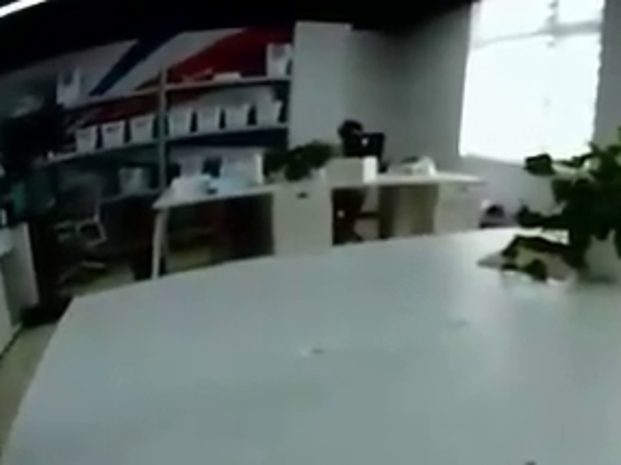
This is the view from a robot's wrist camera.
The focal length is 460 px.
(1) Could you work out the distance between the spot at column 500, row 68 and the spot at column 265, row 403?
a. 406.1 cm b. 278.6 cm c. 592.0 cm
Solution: a
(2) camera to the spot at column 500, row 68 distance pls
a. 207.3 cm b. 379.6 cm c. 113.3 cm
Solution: b
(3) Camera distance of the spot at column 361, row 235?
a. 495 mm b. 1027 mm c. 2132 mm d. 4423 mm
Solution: d
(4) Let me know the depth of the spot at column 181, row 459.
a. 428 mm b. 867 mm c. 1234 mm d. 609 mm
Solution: a
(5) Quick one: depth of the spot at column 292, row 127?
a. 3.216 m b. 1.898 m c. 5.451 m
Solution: c
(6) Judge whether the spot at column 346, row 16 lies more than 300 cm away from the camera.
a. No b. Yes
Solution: b
